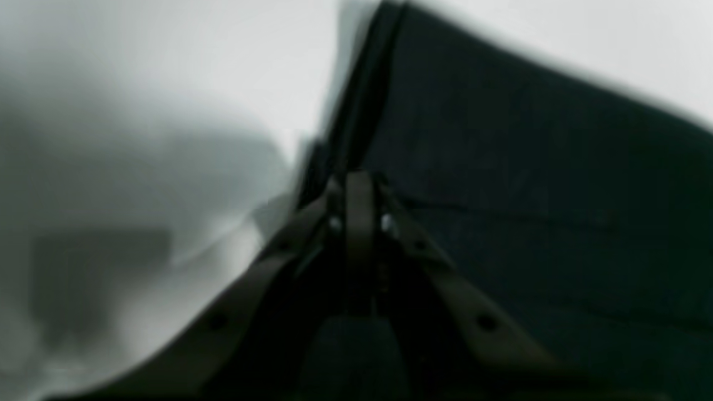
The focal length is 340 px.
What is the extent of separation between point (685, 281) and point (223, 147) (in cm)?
25.6

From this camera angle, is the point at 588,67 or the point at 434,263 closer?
the point at 434,263

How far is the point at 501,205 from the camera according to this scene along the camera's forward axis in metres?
0.172

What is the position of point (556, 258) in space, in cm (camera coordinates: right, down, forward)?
(10.6, 3.1, 18.0)

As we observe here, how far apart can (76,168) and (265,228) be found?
0.270 feet

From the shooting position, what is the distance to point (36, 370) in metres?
0.146

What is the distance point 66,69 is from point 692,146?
319mm

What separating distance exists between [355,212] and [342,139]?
0.216 feet

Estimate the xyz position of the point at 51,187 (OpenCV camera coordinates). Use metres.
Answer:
(-0.128, -0.006, 0.140)

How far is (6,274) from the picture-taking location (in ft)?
0.461

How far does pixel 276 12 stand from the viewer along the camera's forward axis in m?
0.154

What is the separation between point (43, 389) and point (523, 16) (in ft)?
0.940

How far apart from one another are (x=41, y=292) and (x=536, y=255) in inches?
9.16

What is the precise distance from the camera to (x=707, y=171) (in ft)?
0.635

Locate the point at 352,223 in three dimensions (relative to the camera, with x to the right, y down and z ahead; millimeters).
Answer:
(-1, 7, 99)

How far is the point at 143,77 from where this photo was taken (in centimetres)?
14.4

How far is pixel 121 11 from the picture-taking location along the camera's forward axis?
0.141 m

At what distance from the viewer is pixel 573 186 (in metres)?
0.177

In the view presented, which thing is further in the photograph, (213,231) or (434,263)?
(213,231)

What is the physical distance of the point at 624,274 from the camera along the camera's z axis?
0.610 feet
